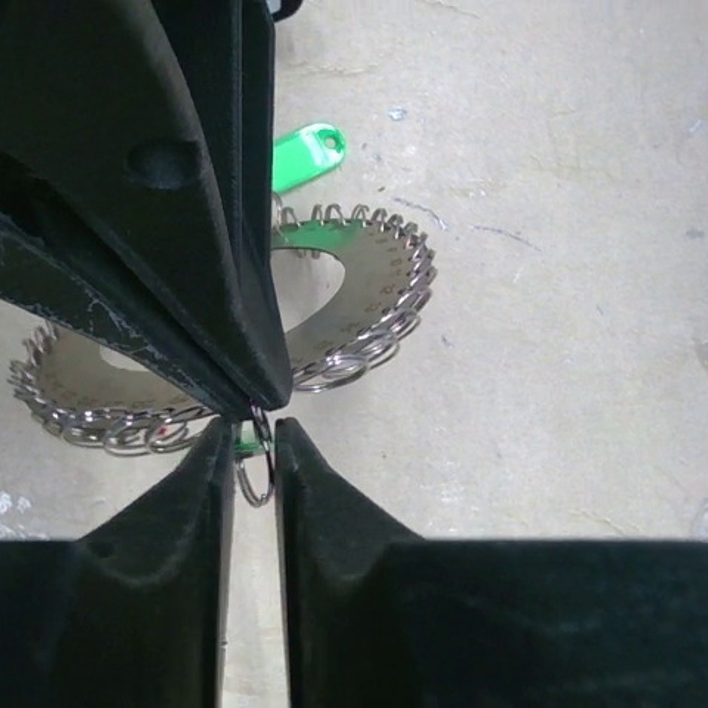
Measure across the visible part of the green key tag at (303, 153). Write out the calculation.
Actual span ≈ 2.3 cm
Opposite edges: (292, 131), (315, 177)
Span in pixels = √((315 − 292)² + (177 − 131)²) = 51 px
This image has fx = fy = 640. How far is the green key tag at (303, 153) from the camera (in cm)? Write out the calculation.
Depth = focal length × actual span / span in pixels = 640 × 2.3 / 51 = 28.9 cm
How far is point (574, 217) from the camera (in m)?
0.299
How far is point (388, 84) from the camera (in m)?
0.293
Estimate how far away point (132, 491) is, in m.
0.271
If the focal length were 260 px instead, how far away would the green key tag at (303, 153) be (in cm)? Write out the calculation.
Depth = focal length × actual span / span in pixels = 260 × 2.3 / 51 = 11.7 cm
